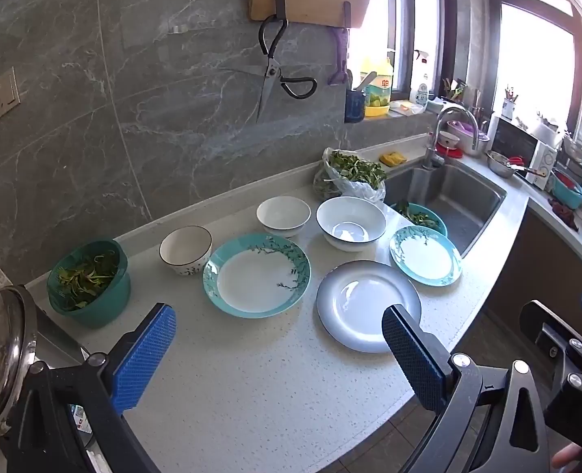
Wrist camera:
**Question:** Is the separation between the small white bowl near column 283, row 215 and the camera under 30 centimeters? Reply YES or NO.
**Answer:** NO.

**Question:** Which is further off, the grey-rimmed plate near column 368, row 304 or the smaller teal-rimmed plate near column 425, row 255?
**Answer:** The smaller teal-rimmed plate.

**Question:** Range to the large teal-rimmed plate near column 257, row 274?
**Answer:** Approximately 50.6 centimeters.

